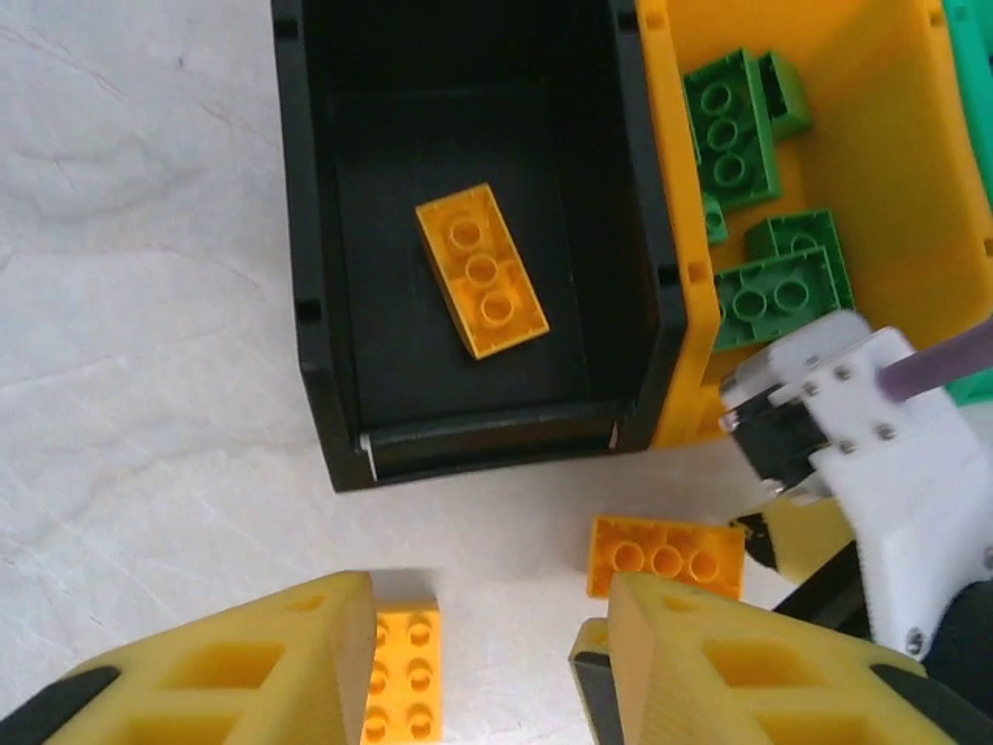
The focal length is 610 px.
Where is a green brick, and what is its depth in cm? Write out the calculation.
Pixel: (739, 169)
Edges: (719, 60), (744, 205)
Size in pixels = √((744 − 719)² + (205 − 60)²) = 147 px
Real size ≈ 6.5 cm
Distance = focal length × real size / size in pixels = 610 × 6.5 / 147 = 27.0 cm
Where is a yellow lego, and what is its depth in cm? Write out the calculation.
Pixel: (491, 298)
Edges: (447, 196), (510, 344)
Size in pixels = √((510 − 447)² + (344 − 196)²) = 161 px
Real size ≈ 6.5 cm
Distance = focal length × real size / size in pixels = 610 × 6.5 / 161 = 24.6 cm
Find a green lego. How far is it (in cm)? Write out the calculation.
Pixel: (784, 92)
Edges: (774, 52), (795, 135)
Size in pixels = √((795 − 774)² + (135 − 52)²) = 86 px
Real size ≈ 3.8 cm
Distance = focal length × real size / size in pixels = 610 × 3.8 / 86 = 27.0 cm
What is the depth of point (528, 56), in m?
0.256
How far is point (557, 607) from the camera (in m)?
0.254
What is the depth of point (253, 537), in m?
0.241
